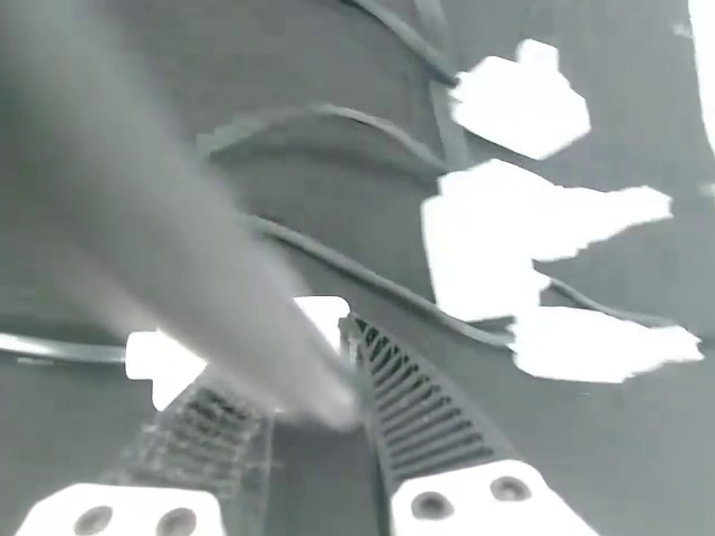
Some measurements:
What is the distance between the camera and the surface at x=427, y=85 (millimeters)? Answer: 225mm
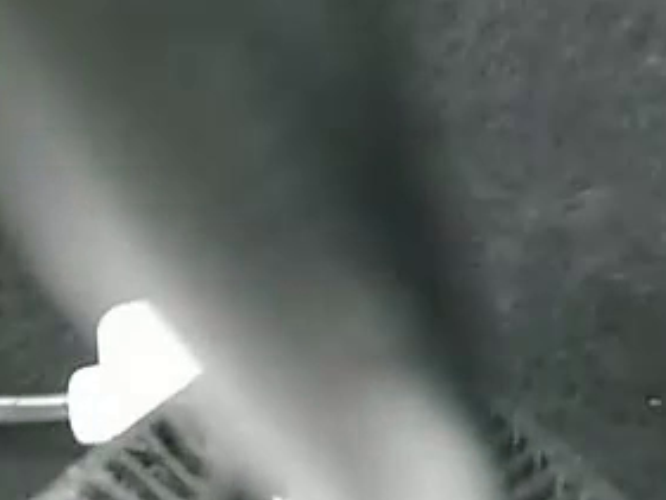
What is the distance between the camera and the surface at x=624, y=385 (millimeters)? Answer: 172mm
